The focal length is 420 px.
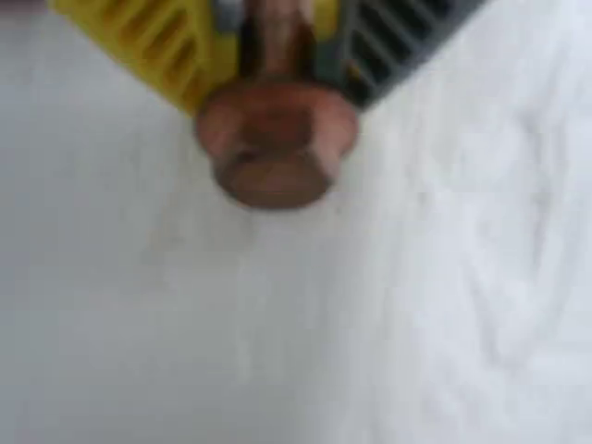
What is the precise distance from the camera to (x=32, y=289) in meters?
0.130

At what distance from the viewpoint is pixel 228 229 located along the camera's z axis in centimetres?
12.5

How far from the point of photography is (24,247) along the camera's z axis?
0.412 feet

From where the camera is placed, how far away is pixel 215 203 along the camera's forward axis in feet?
0.402

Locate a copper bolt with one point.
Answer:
(277,147)
